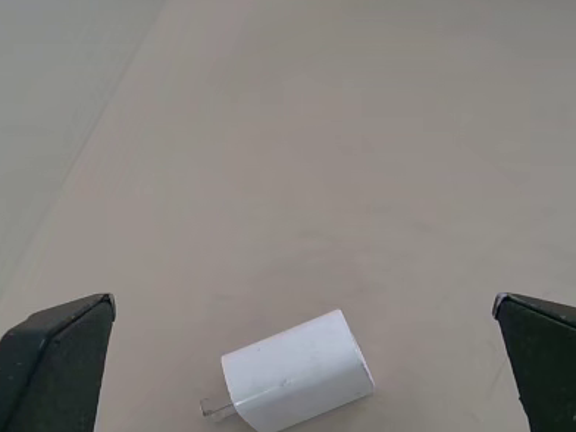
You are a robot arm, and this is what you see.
Depth reading at the spot at (x=510, y=329)?
Answer:
About 10.0 centimeters.
Is the spot at (x=350, y=397) or the spot at (x=43, y=409) the nearer one?
Answer:
The nearer one is the spot at (x=43, y=409).
which is nearer, the spot at (x=551, y=319) or the spot at (x=369, y=425)
Answer:
The spot at (x=551, y=319), by the look of it.
Of the spot at (x=250, y=357) and the spot at (x=27, y=357), is the latter farther from the camera?
Answer:
No.
